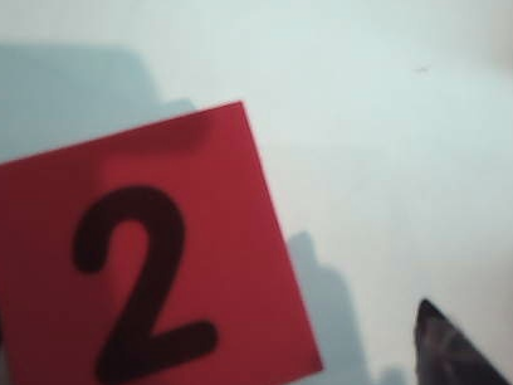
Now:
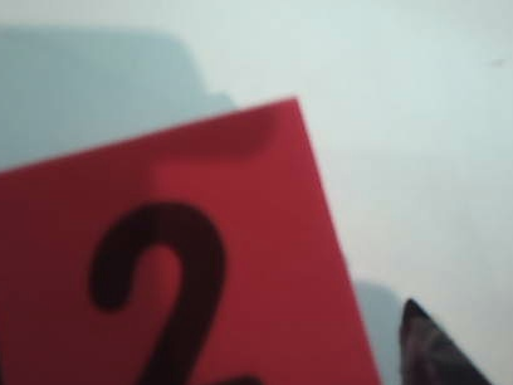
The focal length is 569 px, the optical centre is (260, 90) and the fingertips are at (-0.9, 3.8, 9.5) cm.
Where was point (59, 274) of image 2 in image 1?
[49, 245]
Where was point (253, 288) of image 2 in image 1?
[207, 252]
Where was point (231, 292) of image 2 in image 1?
[189, 256]
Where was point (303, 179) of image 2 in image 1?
[247, 166]
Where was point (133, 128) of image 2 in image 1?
[108, 128]
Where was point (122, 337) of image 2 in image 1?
[100, 293]
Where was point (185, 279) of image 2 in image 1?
[151, 247]
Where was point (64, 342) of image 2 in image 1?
[54, 299]
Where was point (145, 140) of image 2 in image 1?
[117, 137]
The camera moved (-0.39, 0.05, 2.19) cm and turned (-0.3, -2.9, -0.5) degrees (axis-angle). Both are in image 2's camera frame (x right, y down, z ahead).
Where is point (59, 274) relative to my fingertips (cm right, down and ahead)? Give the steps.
Same point in image 1: (49, 245)
Lens distortion: small
With the camera's turn undone = (49, 245) rotated by (0.3, 2.9, 0.5) degrees = (80, 237)
Disparity in y = 237 − 274 = -37 px
Pixels from centre = 237 − 90 = 147 px
Depth = (focal length × move down − pixels from centre × move ahead) ÷ disparity = (569 × 0.05 − 147 × 2.19) ÷ (-37) = (28.45 − 321.93) ÷ (-37) = -293.48 ÷ (-37) = 7.9 cm
Right of the camera = (x − centre x) × depth ÷ focal length = (59 − 260) × 7.9 ÷ 569 = -2.8 cm
Down from the camera = (y − centre y) × depth ÷ focal length = (274 − 90) × 7.9 ÷ 569 = 2.6 cm
From the fingertips = (right, down, depth) − fingertips = (-2.8, 2.6, 7.9) − (-0.9, 3.8, 9.5) = (-1.9, -1.2, -1.6) cm
Is that point where the fingertips would close? maybe
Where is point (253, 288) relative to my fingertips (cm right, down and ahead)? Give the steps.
Same point in image 1: (207, 252)
Lens distortion: small
With the camera's turn undone = (207, 252) rotated by (0.3, 2.9, 0.5) degrees = (235, 248)
Disparity in y = 248 − 288 = -40 px
Pixels from centre = 248 − 90 = 158 px
Depth = (focal length × move down − pixels from centre × move ahead) ÷ disparity = (569 × 0.05 − 158 × 2.19) ÷ (-40) = (28.45 − 346.02) ÷ (-40) = -317.57 ÷ (-40) = 7.9 cm
Right of the camera = (x − centre x) × depth ÷ focal length = (253 − 260) × 7.9 ÷ 569 = -0.1 cm
Down from the camera = (y − centre y) × depth ÷ focal length = (288 − 90) × 7.9 ÷ 569 = 2.7 cm
From the fingertips = (right, down, depth) − fingertips = (-0.1, 2.7, 7.9) − (-0.9, 3.8, 9.5) = (0.8, -1.1, -1.6) cm
Is that point where the fingertips would close? maybe
